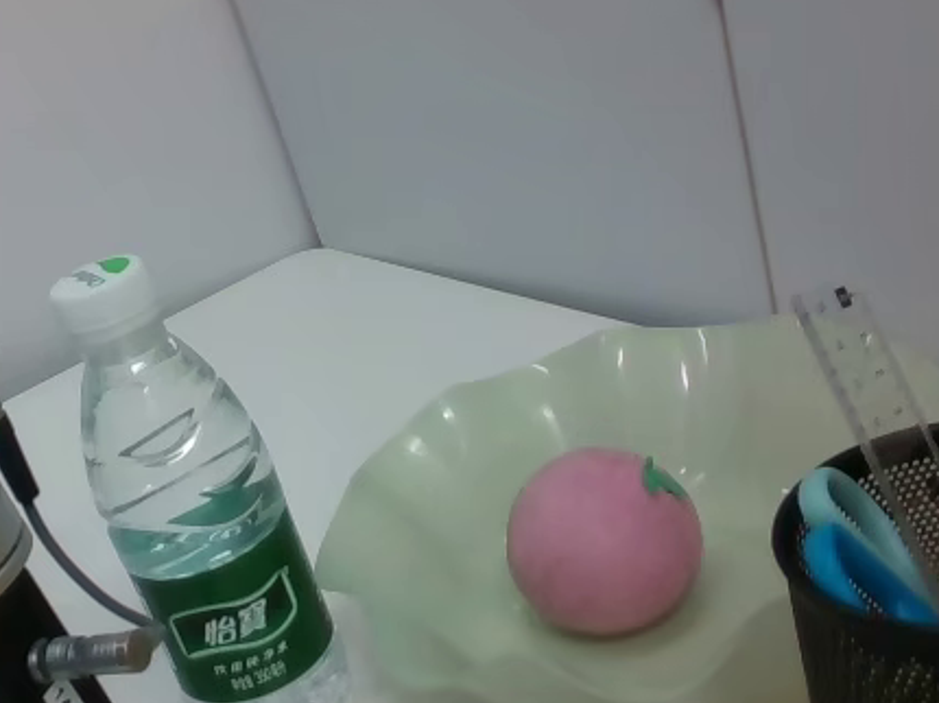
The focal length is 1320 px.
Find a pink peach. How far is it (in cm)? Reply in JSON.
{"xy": [603, 542], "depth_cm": 42.8}
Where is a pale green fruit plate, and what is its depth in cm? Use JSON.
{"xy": [457, 584], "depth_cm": 48.5}
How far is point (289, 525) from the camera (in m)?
0.438
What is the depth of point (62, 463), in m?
0.742
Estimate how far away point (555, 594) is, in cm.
43.7
